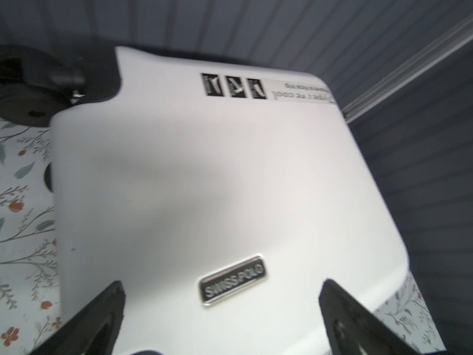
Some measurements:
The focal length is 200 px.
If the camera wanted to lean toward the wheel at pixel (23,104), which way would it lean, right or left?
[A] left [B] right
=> [A] left
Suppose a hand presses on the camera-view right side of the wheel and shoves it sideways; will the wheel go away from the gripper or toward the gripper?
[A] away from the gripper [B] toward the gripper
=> [A] away from the gripper
